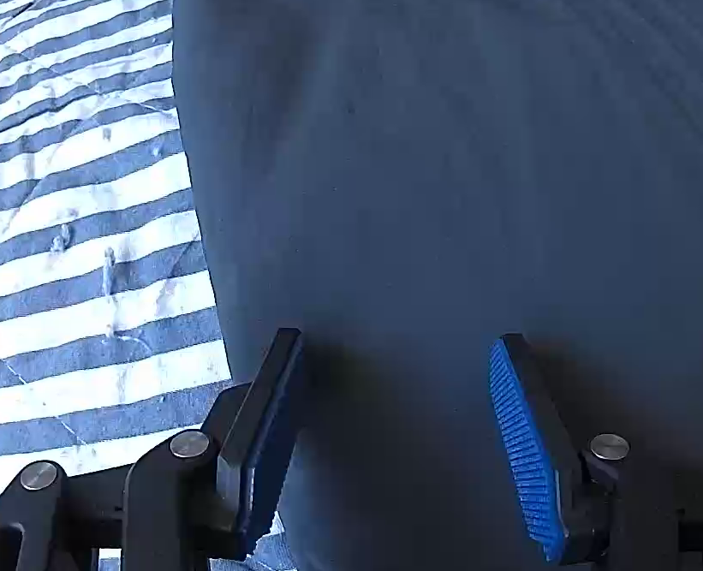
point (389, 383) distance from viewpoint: 0.137m
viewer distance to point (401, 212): 0.152m
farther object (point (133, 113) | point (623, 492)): point (133, 113)
